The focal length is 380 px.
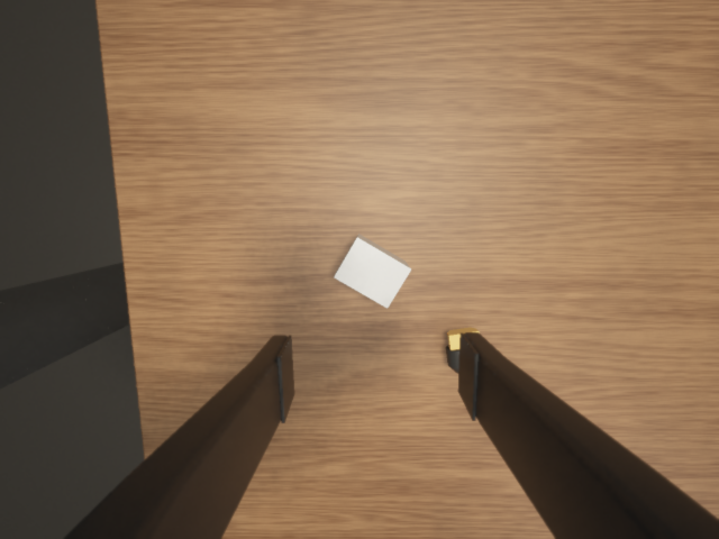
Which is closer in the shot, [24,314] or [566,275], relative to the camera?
[566,275]

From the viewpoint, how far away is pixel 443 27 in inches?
10.11

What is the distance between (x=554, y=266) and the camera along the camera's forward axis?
282mm

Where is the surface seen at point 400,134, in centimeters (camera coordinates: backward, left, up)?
(-26.8, -2.9, 9.5)

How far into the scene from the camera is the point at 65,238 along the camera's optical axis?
1.105 m

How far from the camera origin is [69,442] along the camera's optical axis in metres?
1.210

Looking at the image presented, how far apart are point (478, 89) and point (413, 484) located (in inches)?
12.04

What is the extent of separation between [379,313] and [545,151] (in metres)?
0.166

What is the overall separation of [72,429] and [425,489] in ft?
4.414

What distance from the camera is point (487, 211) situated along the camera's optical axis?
276 mm

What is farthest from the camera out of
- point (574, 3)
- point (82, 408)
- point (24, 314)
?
point (82, 408)

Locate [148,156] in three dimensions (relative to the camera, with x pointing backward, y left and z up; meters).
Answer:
(-0.273, 0.150, 0.081)

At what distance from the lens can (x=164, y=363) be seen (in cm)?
29.8

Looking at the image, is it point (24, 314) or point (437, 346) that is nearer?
point (437, 346)

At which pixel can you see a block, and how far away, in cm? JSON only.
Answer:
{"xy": [372, 271], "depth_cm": 24.4}

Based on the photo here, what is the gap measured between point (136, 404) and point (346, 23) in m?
1.293

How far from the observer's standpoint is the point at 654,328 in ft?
0.947

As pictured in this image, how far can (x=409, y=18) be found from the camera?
0.841 ft
